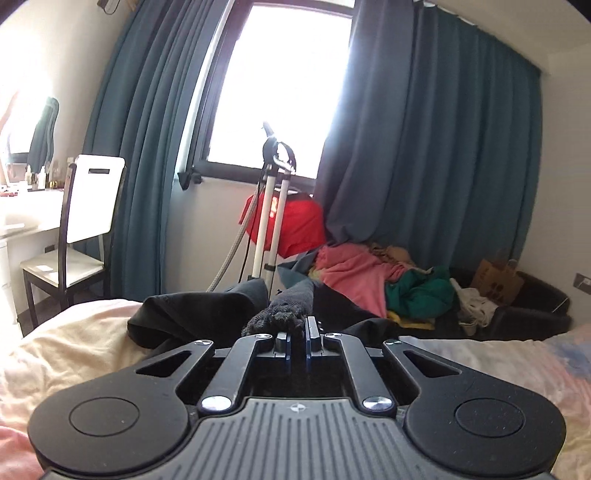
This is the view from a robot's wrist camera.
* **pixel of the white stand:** (267, 206)
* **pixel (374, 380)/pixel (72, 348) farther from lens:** Pixel (72, 348)
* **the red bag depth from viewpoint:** 117.5 cm
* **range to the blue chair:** No blue chair in view
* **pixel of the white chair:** (89, 222)
